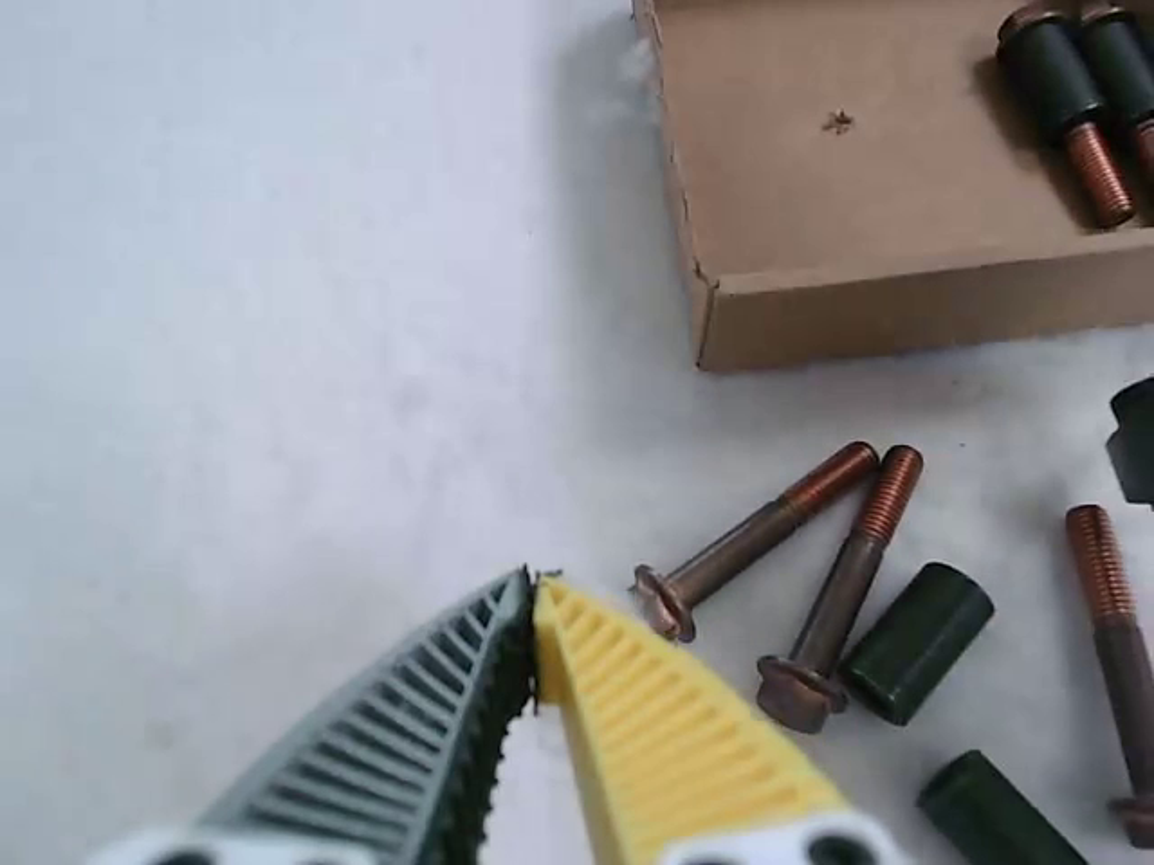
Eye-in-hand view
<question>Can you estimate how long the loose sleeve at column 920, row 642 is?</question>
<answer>3.7 cm.</answer>
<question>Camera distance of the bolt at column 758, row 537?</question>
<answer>20.0 cm.</answer>
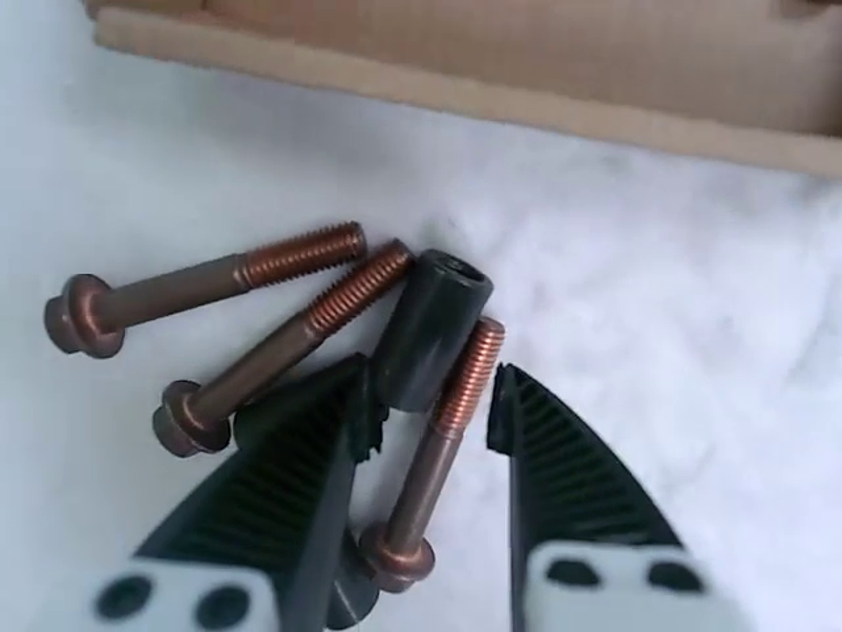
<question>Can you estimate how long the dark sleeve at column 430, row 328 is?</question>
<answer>3.7 cm.</answer>
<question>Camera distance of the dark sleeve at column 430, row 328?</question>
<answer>13.0 cm.</answer>
